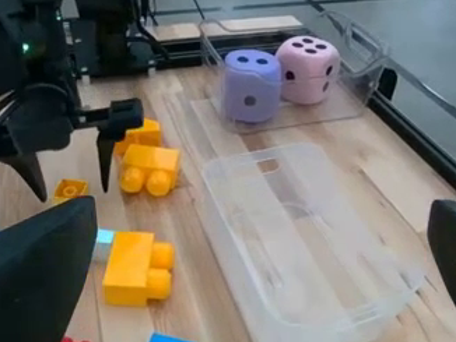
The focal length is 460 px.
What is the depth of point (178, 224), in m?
0.50
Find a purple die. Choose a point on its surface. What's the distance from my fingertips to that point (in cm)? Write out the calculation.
Where the fingertips would meet: pixel (266, 217), depth ≈ 10.9 cm
Purple die: pixel (252, 83), depth ≈ 62.5 cm
Forward = object depth − fingertip depth = 62.5 − 10.9 = 51.6 cm
Right of the fingertips ≈ 3.1 cm
Down from the fingertips ≈ -9.6 cm
Total distance = √(forward² + right² + down²) = √(51.6² + 3.1² + (-9.6)²) = 52.6 cm
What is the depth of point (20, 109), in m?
0.41
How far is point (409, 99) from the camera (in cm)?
250.6
